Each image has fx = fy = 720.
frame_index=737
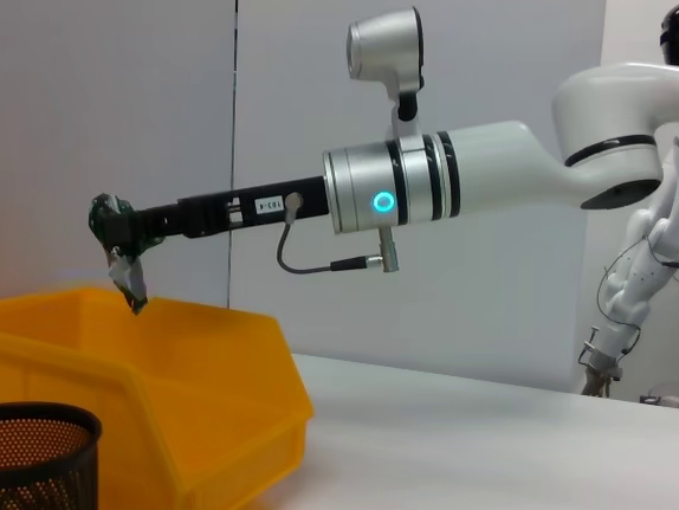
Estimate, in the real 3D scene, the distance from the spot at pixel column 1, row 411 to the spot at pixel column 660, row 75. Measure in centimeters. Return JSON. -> {"value_cm": 48}
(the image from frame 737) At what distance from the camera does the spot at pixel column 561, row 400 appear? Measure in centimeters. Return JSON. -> {"value_cm": 73}
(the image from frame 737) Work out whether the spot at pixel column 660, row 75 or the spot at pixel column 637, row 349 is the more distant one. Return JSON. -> {"value": "spot at pixel column 637, row 349"}
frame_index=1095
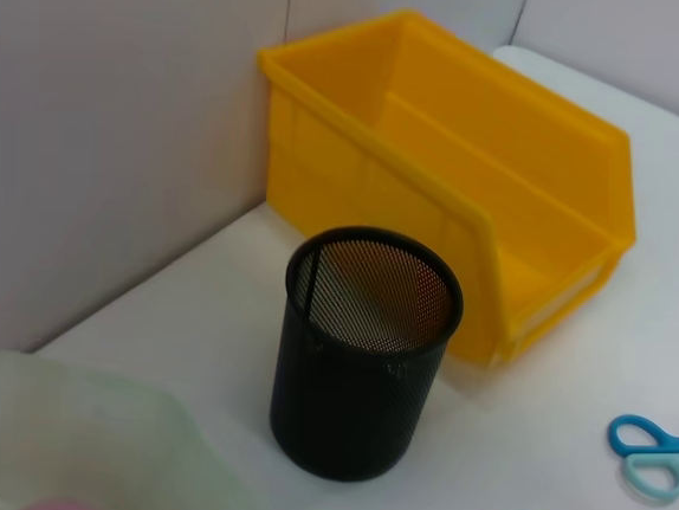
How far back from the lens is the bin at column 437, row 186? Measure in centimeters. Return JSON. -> {"value_cm": 37}
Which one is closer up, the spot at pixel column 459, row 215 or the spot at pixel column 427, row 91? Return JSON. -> {"value": "spot at pixel column 459, row 215"}
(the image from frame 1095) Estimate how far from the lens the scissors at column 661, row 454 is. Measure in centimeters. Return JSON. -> {"value_cm": 41}
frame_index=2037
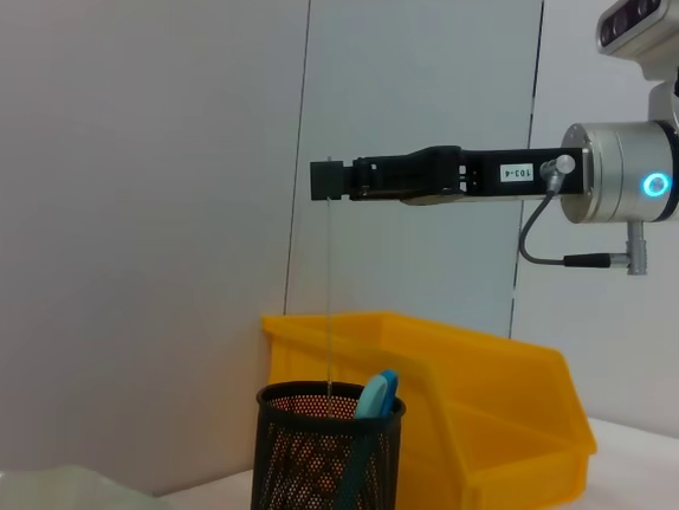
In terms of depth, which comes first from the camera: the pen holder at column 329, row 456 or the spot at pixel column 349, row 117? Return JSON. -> {"value": "pen holder at column 329, row 456"}
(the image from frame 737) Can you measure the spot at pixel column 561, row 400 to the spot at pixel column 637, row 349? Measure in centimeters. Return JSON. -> {"value_cm": 182}
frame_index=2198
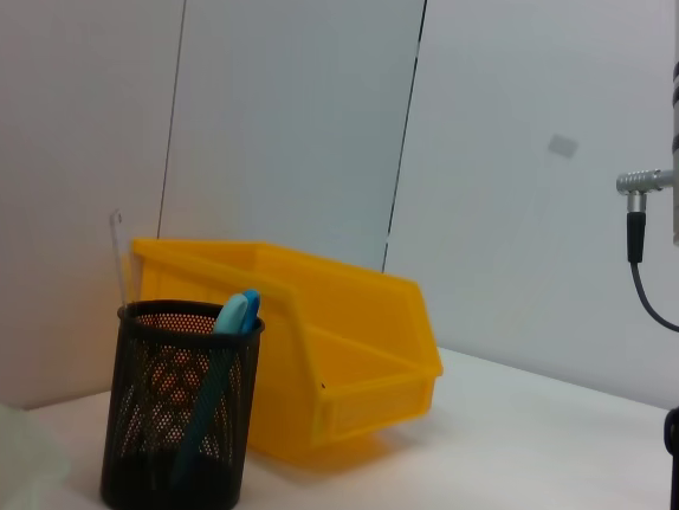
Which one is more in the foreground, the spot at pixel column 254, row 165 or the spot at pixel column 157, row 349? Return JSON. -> {"value": "spot at pixel column 157, row 349"}
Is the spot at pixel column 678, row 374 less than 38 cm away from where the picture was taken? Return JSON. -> {"value": false}
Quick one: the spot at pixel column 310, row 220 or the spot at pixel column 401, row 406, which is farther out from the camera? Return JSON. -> {"value": "spot at pixel column 310, row 220"}
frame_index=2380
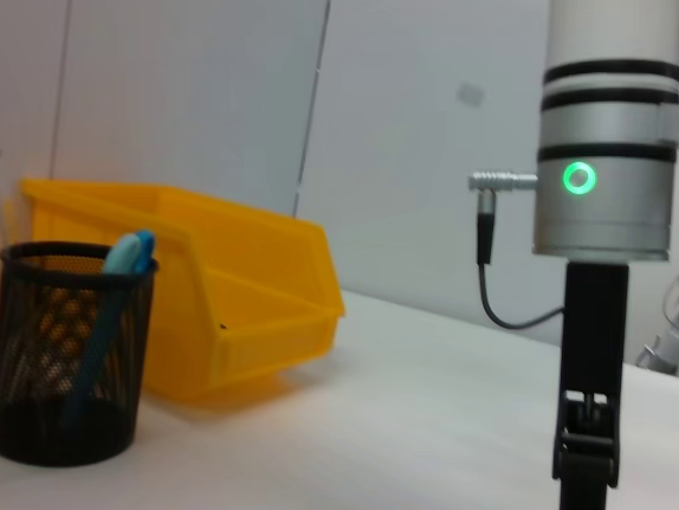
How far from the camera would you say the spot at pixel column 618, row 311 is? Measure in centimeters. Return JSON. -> {"value_cm": 28}
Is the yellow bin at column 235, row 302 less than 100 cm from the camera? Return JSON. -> {"value": true}
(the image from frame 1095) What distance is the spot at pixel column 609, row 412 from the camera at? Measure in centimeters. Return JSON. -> {"value_cm": 44}
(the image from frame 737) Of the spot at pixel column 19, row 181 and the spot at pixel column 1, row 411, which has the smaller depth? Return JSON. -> {"value": "spot at pixel column 1, row 411"}
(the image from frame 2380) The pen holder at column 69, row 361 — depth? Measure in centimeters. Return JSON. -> {"value_cm": 37}
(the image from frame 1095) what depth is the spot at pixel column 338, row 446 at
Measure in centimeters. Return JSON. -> {"value_cm": 36}
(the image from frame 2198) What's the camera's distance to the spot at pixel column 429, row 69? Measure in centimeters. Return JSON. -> {"value_cm": 90}
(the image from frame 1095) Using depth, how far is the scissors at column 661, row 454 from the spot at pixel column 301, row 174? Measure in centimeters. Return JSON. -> {"value_cm": 27}
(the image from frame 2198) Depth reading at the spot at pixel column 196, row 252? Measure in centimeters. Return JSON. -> {"value_cm": 61}
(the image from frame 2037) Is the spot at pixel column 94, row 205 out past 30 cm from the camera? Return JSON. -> {"value": true}
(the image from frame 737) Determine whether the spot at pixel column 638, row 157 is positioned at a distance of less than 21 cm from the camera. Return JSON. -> {"value": false}
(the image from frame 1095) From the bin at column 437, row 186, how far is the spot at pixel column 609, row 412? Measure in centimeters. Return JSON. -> {"value_cm": 18}
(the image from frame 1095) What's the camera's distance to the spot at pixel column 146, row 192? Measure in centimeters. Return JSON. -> {"value_cm": 42}
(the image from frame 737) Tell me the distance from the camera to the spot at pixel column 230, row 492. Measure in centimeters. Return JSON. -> {"value_cm": 42}
